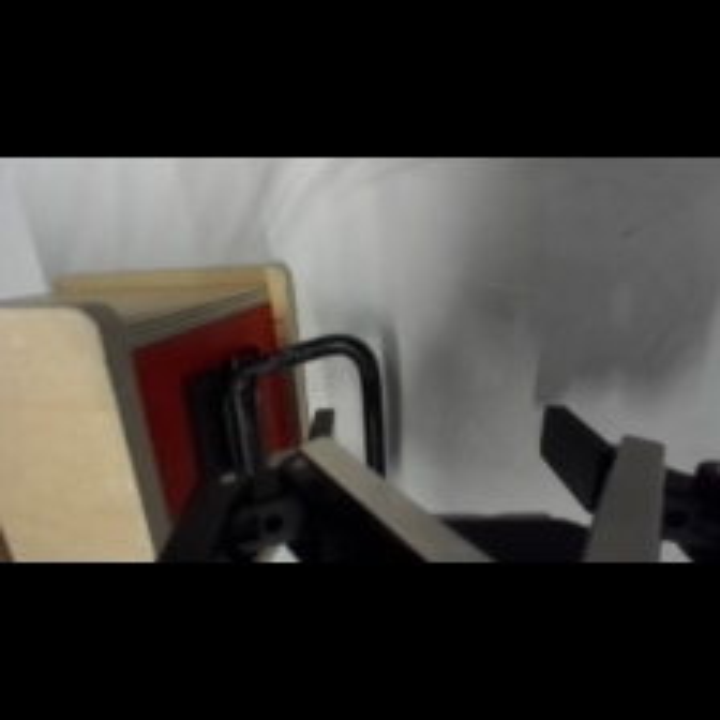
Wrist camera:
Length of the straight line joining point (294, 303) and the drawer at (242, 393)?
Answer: approximately 6.0 cm
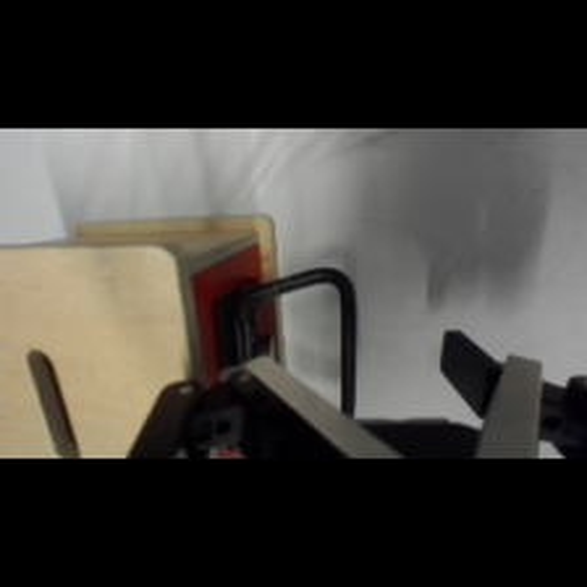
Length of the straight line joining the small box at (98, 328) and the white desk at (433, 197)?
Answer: approximately 17.5 cm
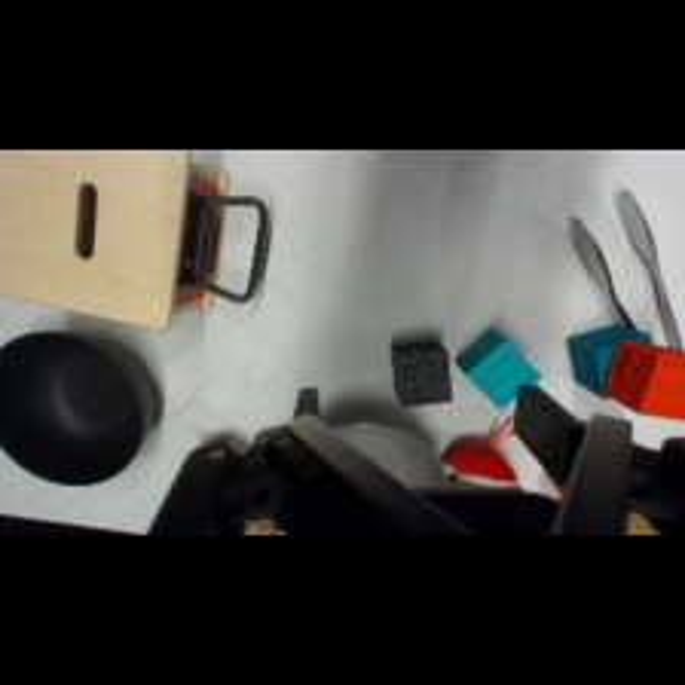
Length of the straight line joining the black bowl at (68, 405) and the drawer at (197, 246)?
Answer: approximately 27.6 cm
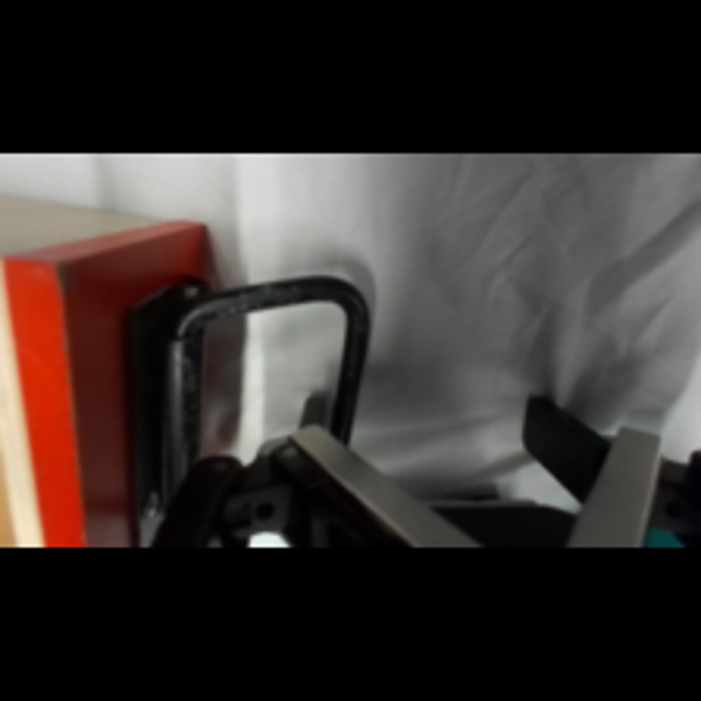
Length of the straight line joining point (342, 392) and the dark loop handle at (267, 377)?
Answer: approximately 3.3 cm
